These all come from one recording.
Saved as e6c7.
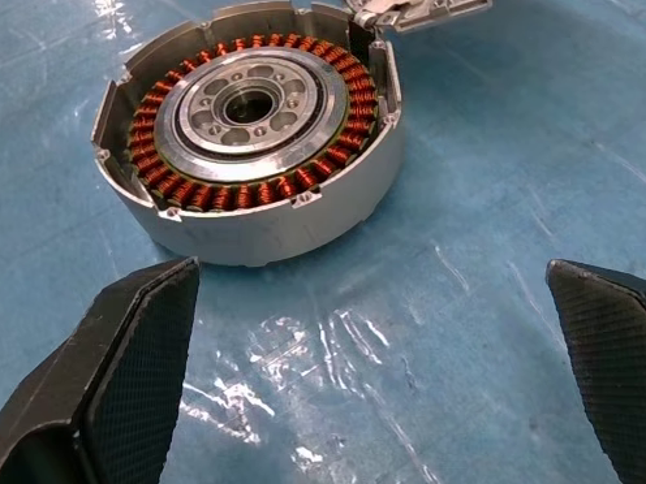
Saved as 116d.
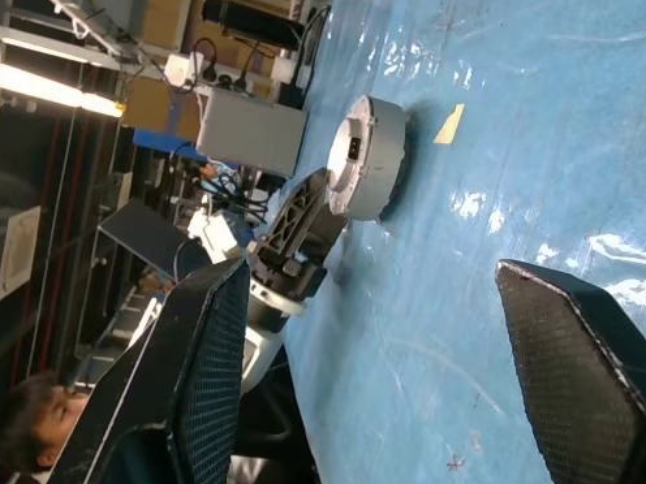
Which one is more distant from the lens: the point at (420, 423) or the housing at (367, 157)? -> the housing at (367, 157)
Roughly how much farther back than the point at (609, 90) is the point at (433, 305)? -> 9.5 centimetres
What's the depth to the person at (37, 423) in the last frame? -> 100.3 centimetres
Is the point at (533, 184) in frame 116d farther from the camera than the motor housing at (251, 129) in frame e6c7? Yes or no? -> yes
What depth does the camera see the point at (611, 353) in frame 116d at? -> 6.8 centimetres
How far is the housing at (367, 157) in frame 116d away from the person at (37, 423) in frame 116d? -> 98.3 centimetres
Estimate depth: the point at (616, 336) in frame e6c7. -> 8.0 centimetres
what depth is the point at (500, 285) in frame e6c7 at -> 14.4 centimetres
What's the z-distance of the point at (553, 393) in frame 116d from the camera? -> 8.2 centimetres
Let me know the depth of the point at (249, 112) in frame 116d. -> 84.7 centimetres
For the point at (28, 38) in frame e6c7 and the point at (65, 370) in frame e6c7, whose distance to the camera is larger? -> the point at (28, 38) in frame e6c7
